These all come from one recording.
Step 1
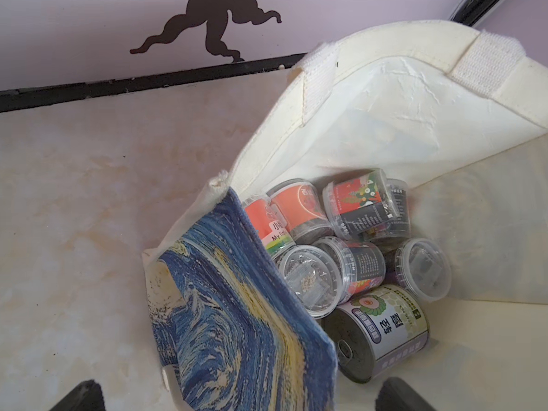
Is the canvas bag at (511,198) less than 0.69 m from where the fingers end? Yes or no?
Yes.
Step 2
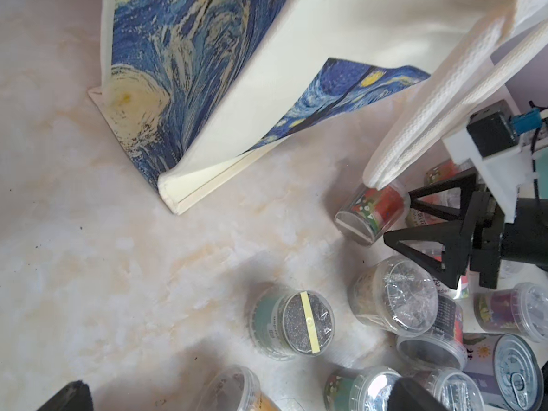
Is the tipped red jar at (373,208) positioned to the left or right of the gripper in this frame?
Right.
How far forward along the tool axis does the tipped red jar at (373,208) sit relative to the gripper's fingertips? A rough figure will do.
Approx. 0.27 m.
